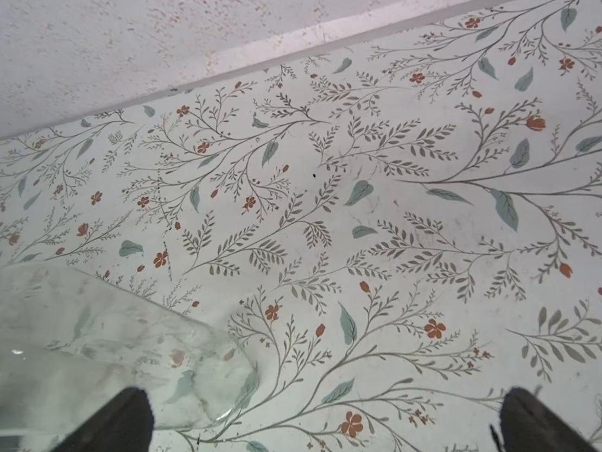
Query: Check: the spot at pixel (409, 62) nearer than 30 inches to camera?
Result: yes
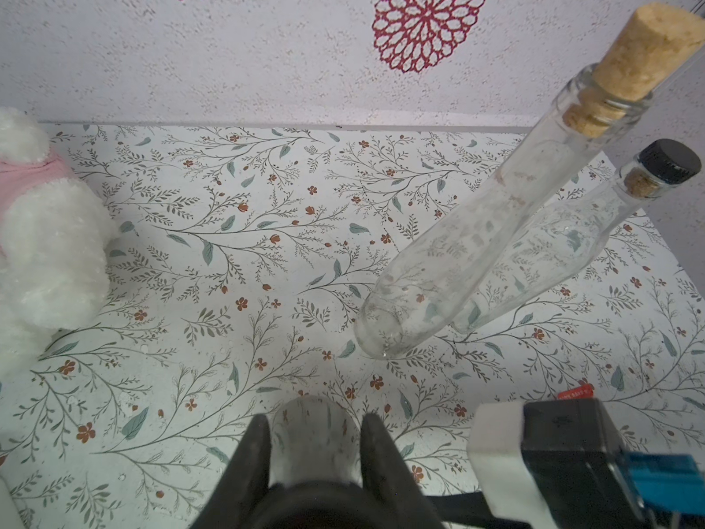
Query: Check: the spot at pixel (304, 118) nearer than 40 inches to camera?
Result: yes
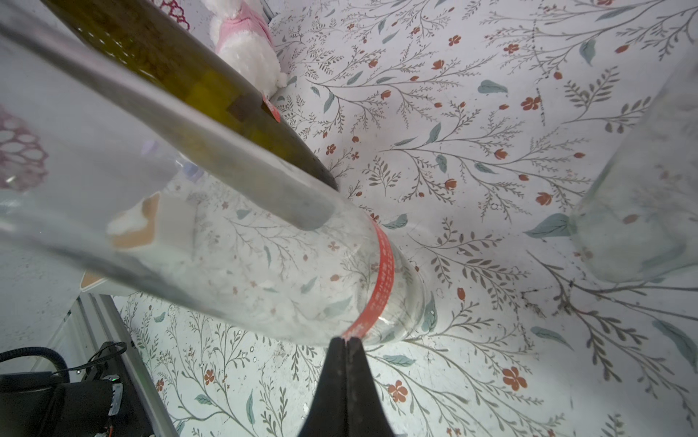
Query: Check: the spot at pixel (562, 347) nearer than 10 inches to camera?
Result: yes
